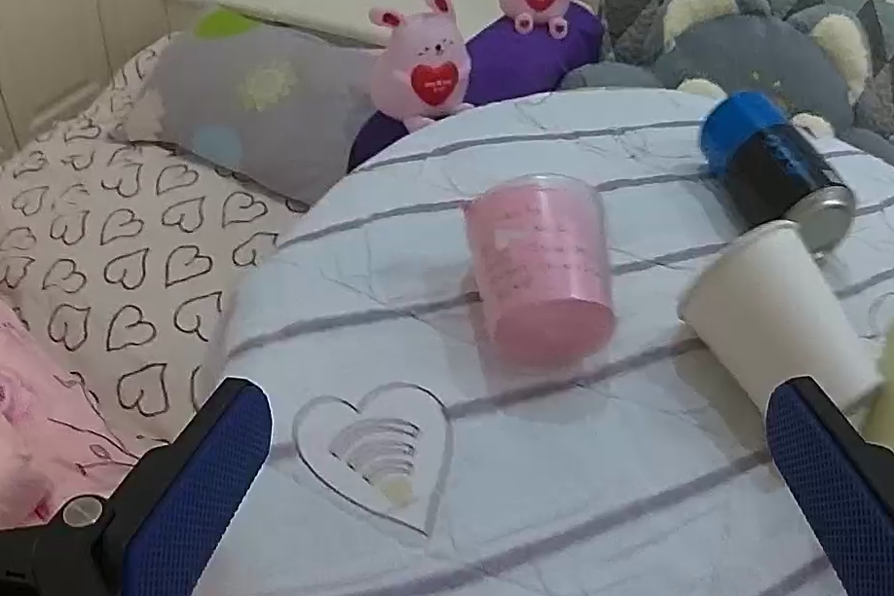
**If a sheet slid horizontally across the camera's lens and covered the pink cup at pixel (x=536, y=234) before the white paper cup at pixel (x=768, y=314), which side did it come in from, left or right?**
left

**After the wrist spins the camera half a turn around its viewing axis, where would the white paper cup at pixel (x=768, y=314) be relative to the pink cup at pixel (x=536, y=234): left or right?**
left

